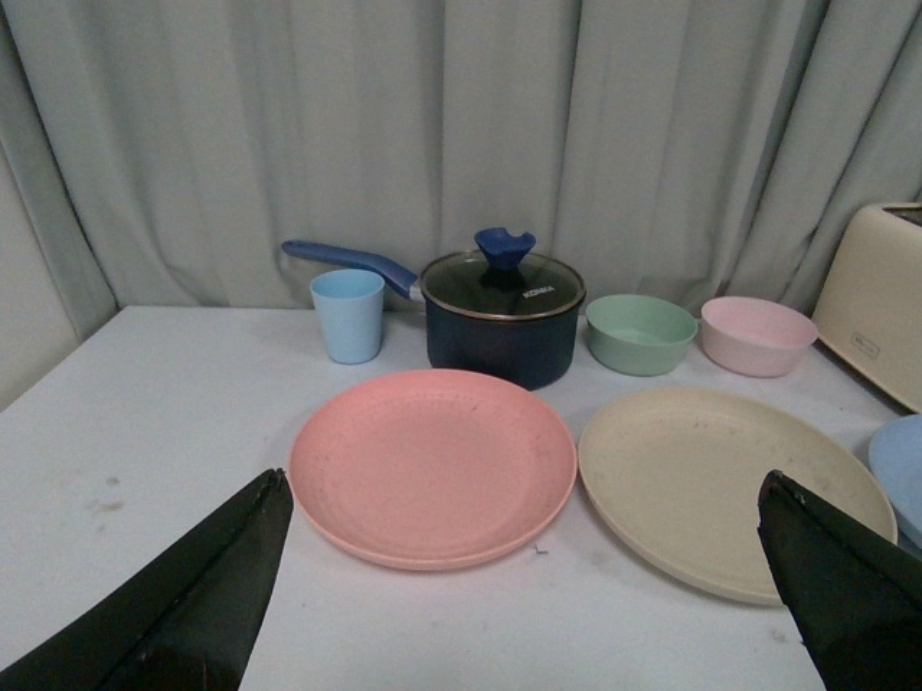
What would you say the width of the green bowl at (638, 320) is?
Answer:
Roughly 0.112 metres
